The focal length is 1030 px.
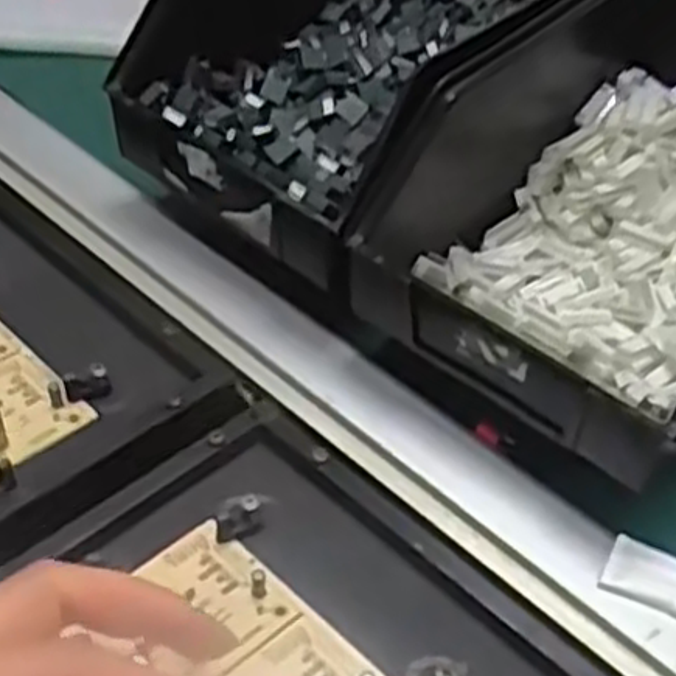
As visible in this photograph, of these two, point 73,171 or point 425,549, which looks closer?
point 425,549

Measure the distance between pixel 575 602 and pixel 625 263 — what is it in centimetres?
17.5

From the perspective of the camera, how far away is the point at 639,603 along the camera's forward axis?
14.48 inches

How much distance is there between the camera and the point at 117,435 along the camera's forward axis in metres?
0.418

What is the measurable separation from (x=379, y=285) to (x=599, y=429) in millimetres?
106

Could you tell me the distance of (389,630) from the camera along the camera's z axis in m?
0.366

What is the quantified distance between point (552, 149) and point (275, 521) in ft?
0.755

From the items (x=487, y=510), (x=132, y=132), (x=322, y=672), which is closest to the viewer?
(x=322, y=672)

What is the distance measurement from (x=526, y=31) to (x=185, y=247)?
0.180m

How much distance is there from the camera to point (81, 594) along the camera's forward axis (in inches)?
9.88

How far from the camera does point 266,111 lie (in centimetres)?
52.9

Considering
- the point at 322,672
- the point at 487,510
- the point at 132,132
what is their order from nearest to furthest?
the point at 322,672 < the point at 487,510 < the point at 132,132

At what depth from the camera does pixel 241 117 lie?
0.508 metres

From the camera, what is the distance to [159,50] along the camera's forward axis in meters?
0.527

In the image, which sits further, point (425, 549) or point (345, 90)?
point (345, 90)

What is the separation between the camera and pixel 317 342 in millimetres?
463

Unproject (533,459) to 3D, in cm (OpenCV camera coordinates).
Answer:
(7.9, 4.9, 41.5)

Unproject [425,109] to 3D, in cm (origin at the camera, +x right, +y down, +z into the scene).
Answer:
(3.4, -8.9, 41.5)

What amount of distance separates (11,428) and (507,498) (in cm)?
20.8

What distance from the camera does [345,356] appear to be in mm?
459

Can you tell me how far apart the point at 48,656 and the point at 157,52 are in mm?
367

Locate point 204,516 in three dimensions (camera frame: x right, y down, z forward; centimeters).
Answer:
(-5.3, 7.1, 40.0)

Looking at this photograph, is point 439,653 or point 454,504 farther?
point 454,504
